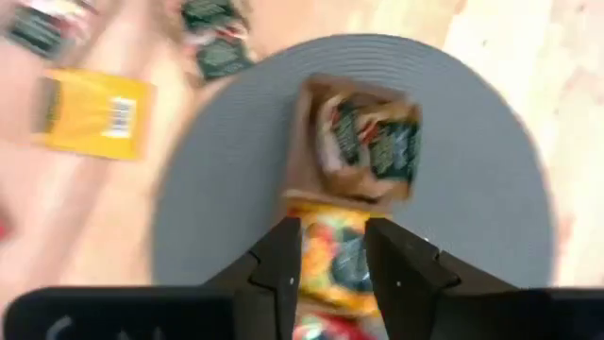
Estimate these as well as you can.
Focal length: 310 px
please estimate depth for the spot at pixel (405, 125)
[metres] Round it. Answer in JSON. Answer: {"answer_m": 0.22}
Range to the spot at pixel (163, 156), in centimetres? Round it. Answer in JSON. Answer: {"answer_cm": 25}
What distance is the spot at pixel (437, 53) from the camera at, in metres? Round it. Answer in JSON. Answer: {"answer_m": 0.28}
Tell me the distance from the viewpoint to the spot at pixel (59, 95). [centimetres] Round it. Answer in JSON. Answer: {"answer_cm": 24}
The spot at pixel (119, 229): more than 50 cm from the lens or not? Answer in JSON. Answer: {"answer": false}
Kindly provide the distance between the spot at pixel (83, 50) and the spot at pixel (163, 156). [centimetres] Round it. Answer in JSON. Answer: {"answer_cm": 10}
